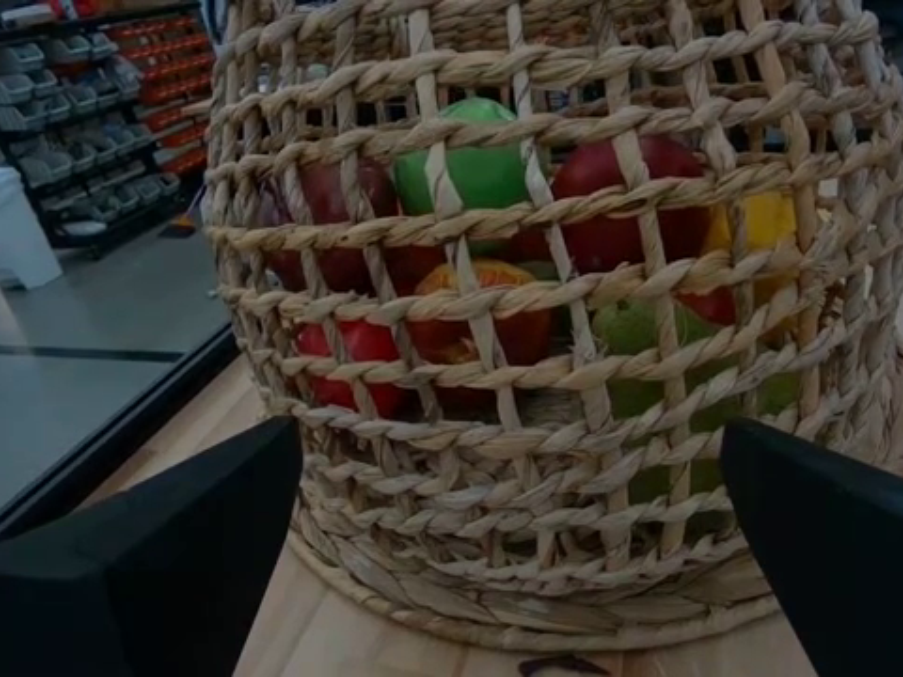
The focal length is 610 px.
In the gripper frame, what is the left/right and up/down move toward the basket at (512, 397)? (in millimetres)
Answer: 3 millimetres to the right, then 23 millimetres down
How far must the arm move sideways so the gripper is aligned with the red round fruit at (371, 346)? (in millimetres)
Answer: 43 millimetres to the left
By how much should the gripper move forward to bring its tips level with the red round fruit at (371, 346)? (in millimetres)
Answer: Approx. 96 millimetres
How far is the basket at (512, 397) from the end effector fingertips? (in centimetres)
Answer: Approx. 7.7 centimetres
